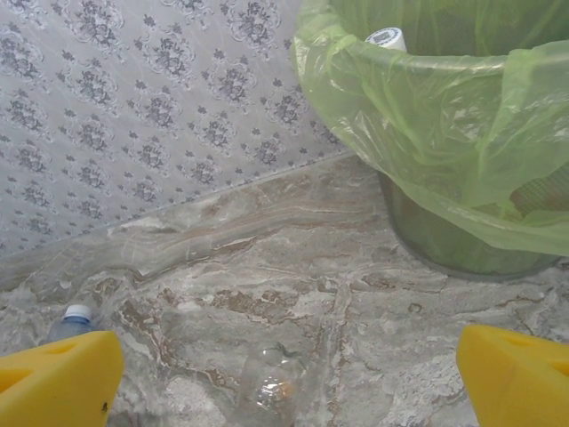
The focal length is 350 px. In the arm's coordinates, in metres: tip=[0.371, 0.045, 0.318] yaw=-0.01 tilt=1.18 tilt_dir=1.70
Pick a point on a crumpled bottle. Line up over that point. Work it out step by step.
Crumpled bottle: at (272, 387)
Spot straight below the gripper: below the image
Gap right in the image ≈ -0.119 m
Gap up in the image ≈ 0.072 m
Image right, in the arm's axes = (cos(yaw), sin(yaw)) = (cos(-0.01), sin(-0.01)) = (1.000, -0.010)
Image up, in the arm's axes = (-sin(yaw), cos(yaw)) = (0.010, 1.000)
Move = gap right × image right + gap up × image up = -0.119 × (1.000, -0.010) + 0.072 × (0.010, 1.000) = (-0.118, 0.073) m
Goal = tip + move = (0.371, 0.045) + (-0.118, 0.073) = (0.253, 0.118) m
Distance to move = √((-0.118)² + 0.073²) = 0.139 m
Lined up to begin with (within 0.02 m)? 0.139 ≥ 0.02, so no
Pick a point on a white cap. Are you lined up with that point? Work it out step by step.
White cap: at (386, 37)
Spot straight below the gripper: below the image
Gap right in the image ≈ 0.069 m
Gap up in the image ≈ 0.238 m
Image right, in the arm's axes = (cos(yaw), sin(yaw)) = (cos(-0.01), sin(-0.01)) = (1.000, -0.010)
Image up, in the arm's axes = (-sin(yaw), cos(yaw)) = (0.010, 1.000)
Move = gap right × image right + gap up × image up = 0.069 × (1.000, -0.010) + 0.238 × (0.010, 1.000) = (0.071, 0.237) m
Goal = tip + move = (0.371, 0.045) + (0.071, 0.237) = (0.442, 0.282) m
Distance to move = √(0.071² + 0.237²) = 0.247 m
Lined up (within 0.02 m)? 0.247 ≥ 0.02, so no
